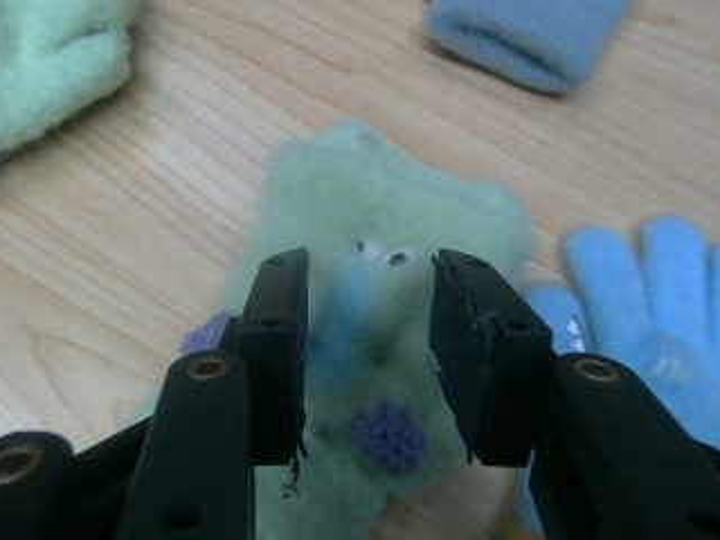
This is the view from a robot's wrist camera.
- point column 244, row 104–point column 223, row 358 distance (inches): 5
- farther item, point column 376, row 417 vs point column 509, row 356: point column 376, row 417
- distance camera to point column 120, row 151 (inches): 6
